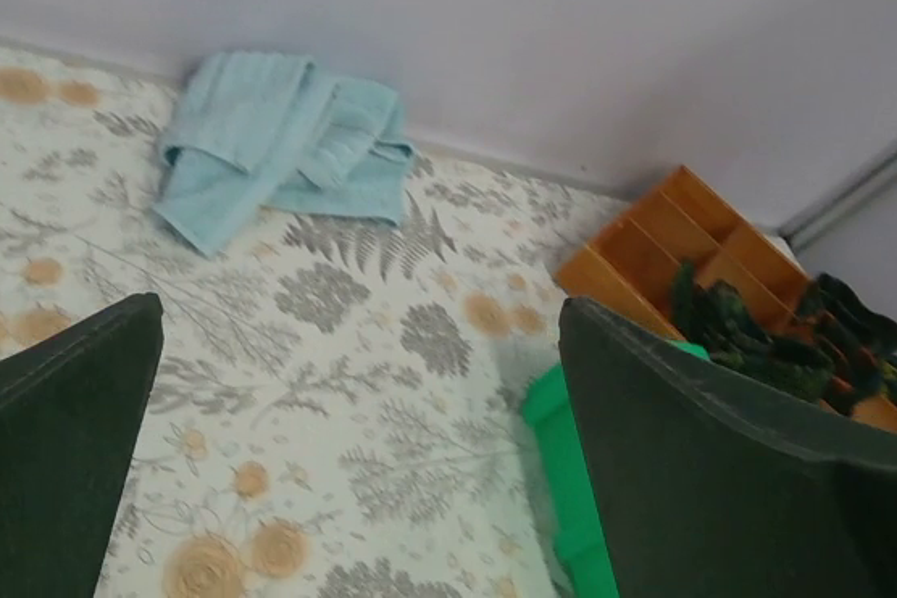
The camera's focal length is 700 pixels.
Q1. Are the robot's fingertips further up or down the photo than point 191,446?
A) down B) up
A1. B

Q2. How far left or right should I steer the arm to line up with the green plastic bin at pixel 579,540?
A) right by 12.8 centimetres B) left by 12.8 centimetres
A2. A

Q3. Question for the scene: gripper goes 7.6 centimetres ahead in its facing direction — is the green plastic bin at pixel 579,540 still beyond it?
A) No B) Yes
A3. A

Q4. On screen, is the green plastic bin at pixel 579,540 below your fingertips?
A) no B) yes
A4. B

